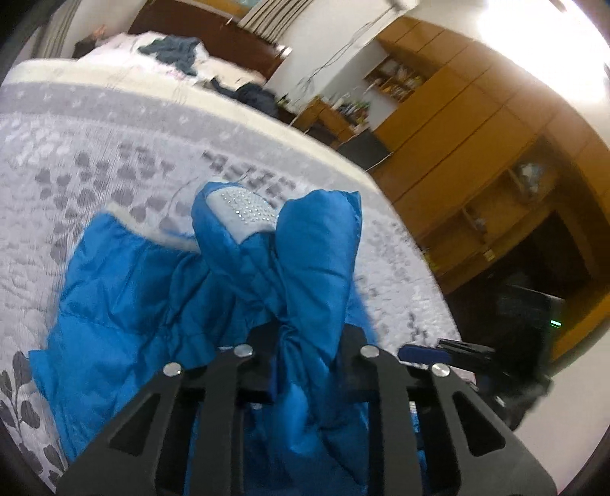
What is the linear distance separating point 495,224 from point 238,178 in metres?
1.882

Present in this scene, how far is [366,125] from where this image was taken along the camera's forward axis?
8.828 feet

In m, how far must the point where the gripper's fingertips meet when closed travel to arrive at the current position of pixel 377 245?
0.451

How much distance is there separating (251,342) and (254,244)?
5.1cm

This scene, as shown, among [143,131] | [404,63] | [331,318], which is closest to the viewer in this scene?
[331,318]

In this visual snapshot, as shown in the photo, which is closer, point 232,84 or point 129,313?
point 129,313

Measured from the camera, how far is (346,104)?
267.6 centimetres

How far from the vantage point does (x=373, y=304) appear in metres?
0.383

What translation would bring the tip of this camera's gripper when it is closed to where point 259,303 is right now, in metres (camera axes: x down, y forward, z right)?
(-0.008, -0.010, -0.025)

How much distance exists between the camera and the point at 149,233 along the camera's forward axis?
0.191m

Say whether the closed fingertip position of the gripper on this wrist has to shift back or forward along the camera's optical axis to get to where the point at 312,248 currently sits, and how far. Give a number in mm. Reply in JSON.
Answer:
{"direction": "back", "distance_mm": 26}

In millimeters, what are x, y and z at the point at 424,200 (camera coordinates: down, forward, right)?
(-404, 1630, 906)

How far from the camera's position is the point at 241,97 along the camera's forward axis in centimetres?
65.1

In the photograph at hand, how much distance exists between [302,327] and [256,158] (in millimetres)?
389

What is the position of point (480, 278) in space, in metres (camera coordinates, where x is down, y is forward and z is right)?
(0.253, 1.824, 1.684)

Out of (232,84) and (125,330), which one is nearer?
(125,330)

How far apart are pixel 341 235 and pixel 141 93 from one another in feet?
1.609

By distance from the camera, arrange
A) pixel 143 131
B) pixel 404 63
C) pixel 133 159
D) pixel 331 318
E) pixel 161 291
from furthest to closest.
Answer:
pixel 404 63
pixel 143 131
pixel 133 159
pixel 161 291
pixel 331 318

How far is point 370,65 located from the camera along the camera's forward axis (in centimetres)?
237.9

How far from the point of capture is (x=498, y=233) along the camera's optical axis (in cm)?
137.0

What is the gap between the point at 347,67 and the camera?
2.349 m

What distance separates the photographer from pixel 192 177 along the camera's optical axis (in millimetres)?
274

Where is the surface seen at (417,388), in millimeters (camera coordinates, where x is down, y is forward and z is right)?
(48, 66, 39)

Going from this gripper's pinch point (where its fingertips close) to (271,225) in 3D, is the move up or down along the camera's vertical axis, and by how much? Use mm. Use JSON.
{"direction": "up", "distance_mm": 50}

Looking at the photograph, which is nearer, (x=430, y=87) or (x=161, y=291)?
(x=161, y=291)

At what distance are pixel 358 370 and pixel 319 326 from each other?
0.081ft

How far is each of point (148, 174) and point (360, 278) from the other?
364 millimetres
